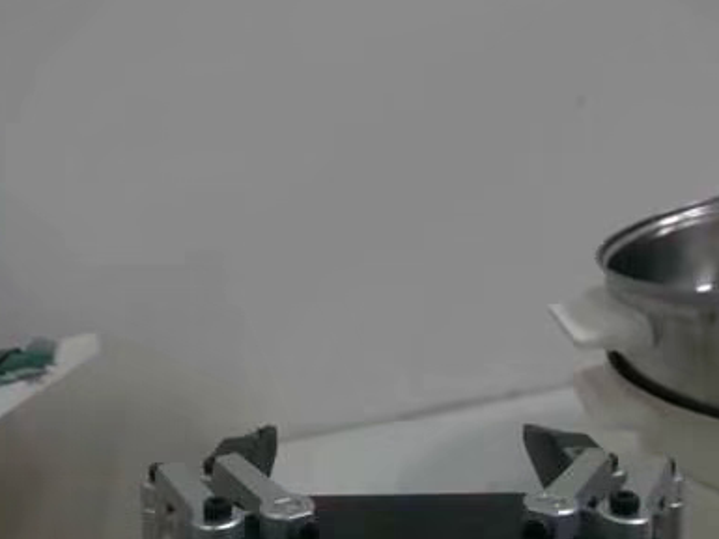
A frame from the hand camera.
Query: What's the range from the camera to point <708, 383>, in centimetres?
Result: About 33.1 cm
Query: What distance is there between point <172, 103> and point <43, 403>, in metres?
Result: About 0.434 m
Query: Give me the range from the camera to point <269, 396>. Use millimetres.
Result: About 785 mm
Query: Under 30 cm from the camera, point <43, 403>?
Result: No
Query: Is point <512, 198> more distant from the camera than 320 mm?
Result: Yes
